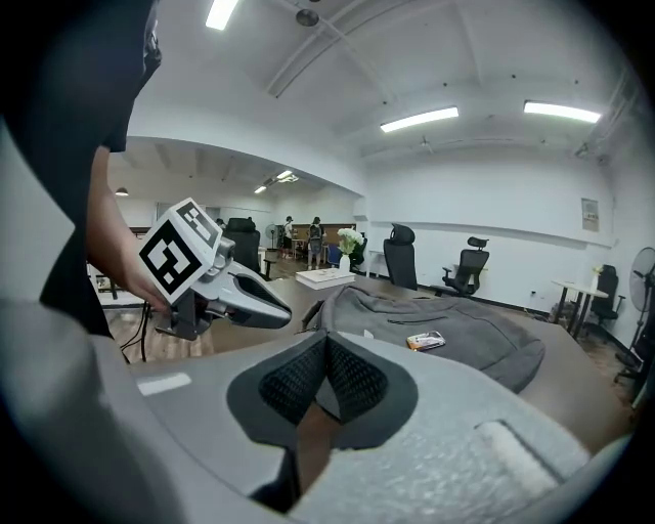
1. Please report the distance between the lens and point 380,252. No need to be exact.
142 in
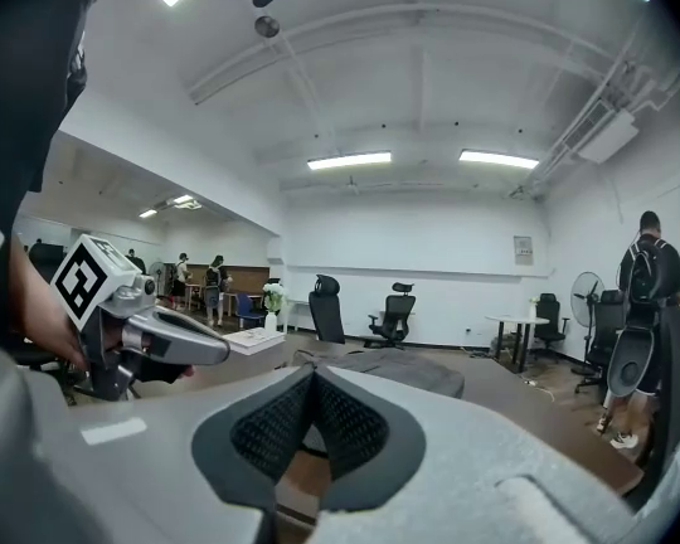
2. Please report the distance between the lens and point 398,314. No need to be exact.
106 in
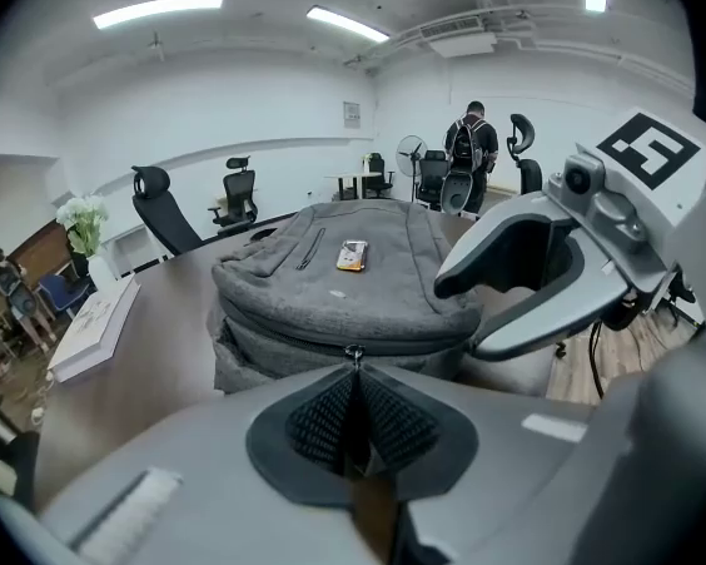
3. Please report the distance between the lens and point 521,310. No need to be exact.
3 in
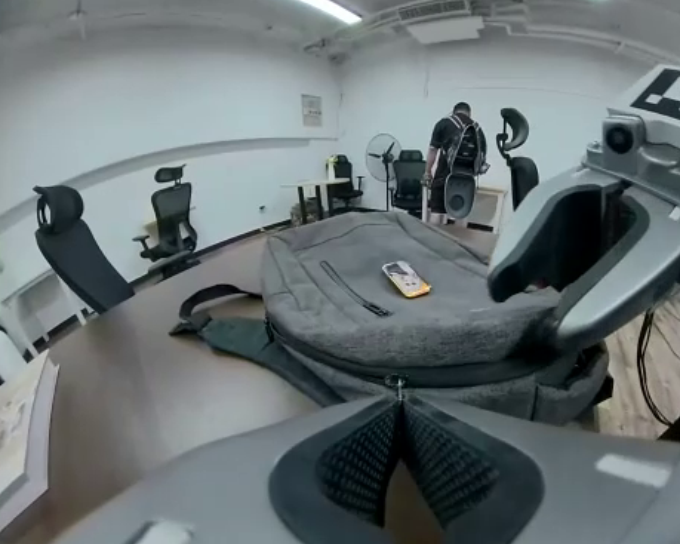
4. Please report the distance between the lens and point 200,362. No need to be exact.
10 in
